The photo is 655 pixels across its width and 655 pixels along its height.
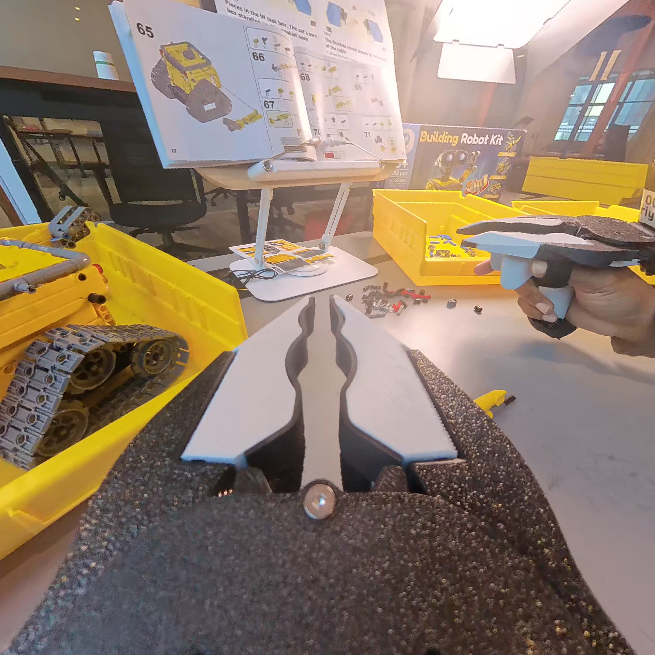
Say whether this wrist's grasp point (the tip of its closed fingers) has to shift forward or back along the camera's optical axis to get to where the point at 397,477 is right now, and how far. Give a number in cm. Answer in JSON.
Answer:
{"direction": "back", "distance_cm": 9.3}

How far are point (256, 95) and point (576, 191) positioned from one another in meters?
1.007

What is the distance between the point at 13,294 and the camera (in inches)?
6.25

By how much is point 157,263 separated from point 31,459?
0.168 metres

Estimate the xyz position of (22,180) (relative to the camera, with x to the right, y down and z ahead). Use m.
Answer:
(-1.460, -0.700, 1.313)

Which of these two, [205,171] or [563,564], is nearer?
[563,564]

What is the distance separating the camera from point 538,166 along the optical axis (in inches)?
35.08

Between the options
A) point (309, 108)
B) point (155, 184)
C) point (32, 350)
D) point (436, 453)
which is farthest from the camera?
point (155, 184)

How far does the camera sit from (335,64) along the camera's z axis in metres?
0.364

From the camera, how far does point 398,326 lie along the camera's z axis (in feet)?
1.162

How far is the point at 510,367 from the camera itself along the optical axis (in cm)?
29.6

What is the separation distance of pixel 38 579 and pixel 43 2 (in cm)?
408.6

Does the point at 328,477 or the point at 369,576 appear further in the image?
the point at 328,477

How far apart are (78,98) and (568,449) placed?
6.084 ft

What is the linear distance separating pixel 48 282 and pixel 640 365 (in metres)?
0.548

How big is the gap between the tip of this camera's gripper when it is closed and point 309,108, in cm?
32.2

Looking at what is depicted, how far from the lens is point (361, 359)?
0.306 feet

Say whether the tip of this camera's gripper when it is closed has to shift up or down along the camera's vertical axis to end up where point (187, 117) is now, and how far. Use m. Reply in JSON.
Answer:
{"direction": "up", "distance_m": 0.186}

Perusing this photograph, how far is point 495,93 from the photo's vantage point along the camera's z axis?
0.613 meters

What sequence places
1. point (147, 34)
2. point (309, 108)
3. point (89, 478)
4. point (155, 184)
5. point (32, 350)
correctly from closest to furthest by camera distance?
point (89, 478) → point (32, 350) → point (147, 34) → point (309, 108) → point (155, 184)

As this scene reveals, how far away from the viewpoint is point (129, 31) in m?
0.229

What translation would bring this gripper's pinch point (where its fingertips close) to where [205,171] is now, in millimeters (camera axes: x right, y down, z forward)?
(-128, -149, 136)

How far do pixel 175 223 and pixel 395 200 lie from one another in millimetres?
1614

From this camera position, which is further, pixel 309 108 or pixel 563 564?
pixel 309 108

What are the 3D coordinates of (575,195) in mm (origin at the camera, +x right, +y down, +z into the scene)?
(756, -402, 840)

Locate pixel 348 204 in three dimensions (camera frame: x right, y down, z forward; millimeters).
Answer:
(208, -1196, 2679)

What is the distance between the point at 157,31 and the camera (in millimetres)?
238
